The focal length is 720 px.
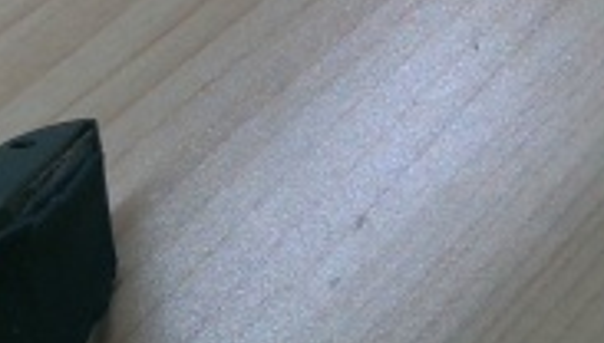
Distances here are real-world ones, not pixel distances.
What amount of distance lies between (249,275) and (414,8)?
5.4cm

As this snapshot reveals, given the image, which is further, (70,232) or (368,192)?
(368,192)

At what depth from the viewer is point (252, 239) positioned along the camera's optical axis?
0.11 meters

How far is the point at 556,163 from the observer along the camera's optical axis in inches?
4.28

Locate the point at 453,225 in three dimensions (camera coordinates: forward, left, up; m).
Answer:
(0.105, -0.023, -0.008)

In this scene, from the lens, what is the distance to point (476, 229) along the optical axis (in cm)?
10.5

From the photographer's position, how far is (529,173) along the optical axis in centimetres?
10.8

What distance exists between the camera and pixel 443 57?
11.7 centimetres

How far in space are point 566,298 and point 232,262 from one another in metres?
0.05

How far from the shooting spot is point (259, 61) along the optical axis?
118 mm

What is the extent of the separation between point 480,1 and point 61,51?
0.07 m

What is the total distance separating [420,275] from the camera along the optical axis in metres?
0.10

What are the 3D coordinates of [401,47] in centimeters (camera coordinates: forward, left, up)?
(11.8, -1.7, 2.1)

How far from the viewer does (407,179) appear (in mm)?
109

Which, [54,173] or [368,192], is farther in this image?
[368,192]

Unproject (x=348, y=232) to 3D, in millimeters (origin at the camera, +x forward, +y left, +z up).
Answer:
(106, -7, -9)

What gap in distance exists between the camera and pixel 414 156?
110 mm

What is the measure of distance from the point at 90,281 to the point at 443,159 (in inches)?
2.13

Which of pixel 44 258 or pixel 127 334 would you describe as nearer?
pixel 44 258

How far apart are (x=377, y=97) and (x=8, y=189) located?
0.06 meters

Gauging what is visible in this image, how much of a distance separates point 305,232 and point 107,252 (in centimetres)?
2.8
